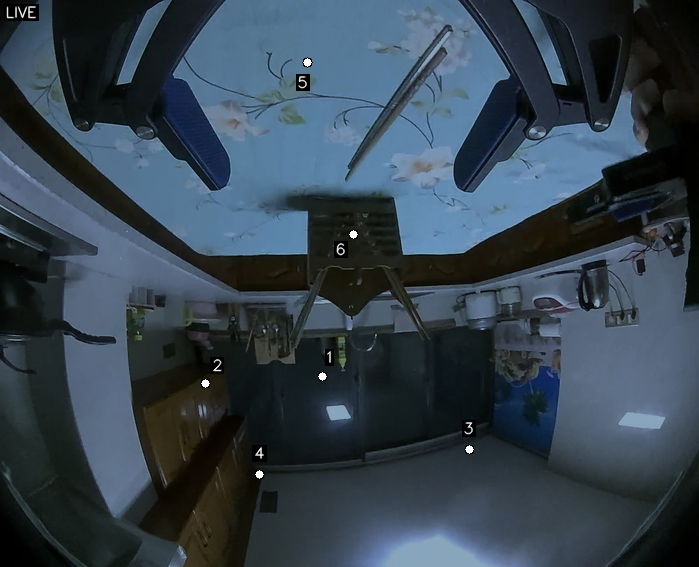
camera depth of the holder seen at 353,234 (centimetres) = 42
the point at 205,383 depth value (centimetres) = 137
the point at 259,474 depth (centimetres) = 173
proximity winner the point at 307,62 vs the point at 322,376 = point at 307,62
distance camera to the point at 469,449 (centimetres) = 200
